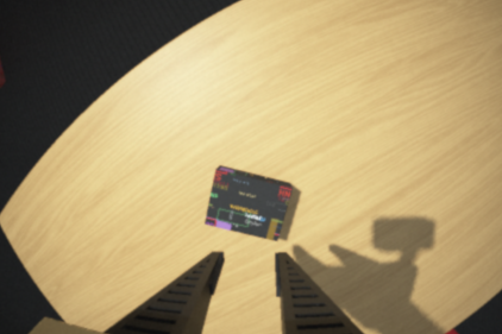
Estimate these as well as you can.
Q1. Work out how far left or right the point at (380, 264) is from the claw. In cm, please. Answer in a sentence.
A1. Relative to the jaws, the side-to-side position of the point at (380, 264) is 13.4 cm right.

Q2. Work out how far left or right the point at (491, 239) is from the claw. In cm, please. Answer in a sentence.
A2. Relative to the jaws, the side-to-side position of the point at (491, 239) is 31.7 cm right.

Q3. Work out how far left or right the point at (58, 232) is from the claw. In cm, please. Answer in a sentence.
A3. Relative to the jaws, the side-to-side position of the point at (58, 232) is 25.3 cm left.

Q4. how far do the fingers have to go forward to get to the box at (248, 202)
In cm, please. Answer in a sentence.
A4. Moving straight along its axis, the tool tip reaches the level of the box at (248, 202) after 9.6 cm.

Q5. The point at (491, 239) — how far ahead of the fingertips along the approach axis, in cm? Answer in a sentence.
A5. The point at (491, 239) lies ahead of the gripper tips, along the gripper axis, by 12.9 cm.

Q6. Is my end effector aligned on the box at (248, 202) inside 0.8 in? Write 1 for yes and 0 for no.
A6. 1

